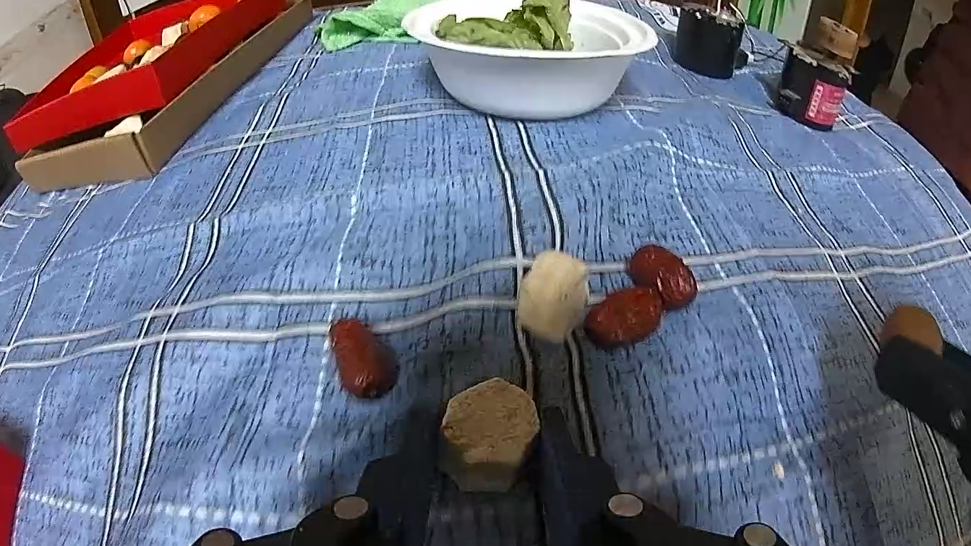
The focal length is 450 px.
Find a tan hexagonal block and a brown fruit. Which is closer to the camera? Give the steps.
Tan hexagonal block: pixel (492, 421), depth ~ 11.1 cm
Brown fruit: pixel (627, 314), depth ~ 13.9 cm
Depths: 11.1 < 13.9
Closer to the camera: tan hexagonal block
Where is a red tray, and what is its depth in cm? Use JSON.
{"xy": [130, 98], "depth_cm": 22.1}
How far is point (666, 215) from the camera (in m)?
0.186
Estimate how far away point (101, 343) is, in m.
0.151
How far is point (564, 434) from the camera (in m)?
0.105
